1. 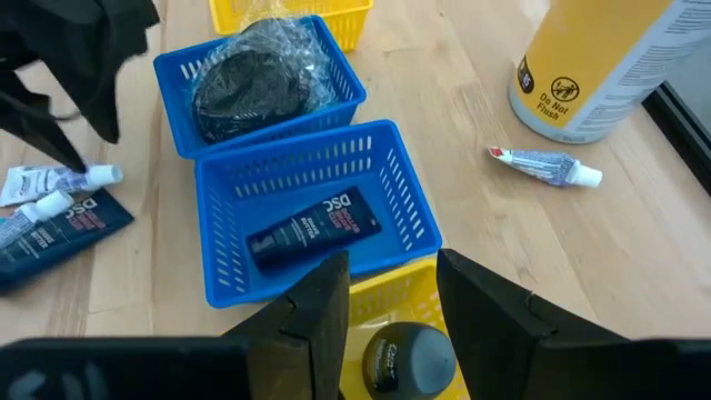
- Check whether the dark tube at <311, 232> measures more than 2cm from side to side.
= yes
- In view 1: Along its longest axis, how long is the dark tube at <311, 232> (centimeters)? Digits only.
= 10.0
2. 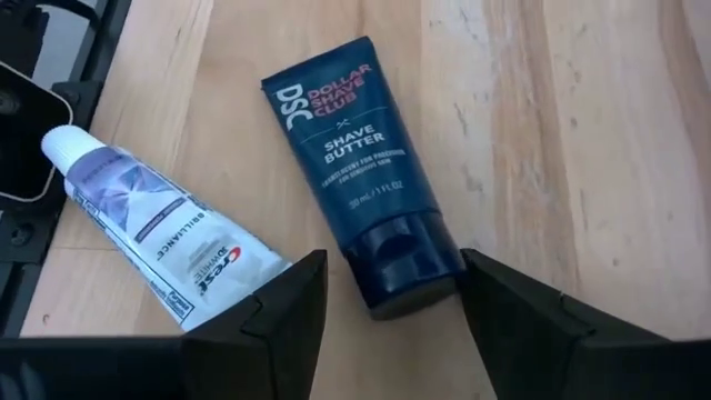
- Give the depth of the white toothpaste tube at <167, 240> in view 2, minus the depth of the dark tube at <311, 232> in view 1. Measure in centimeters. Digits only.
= -16.3
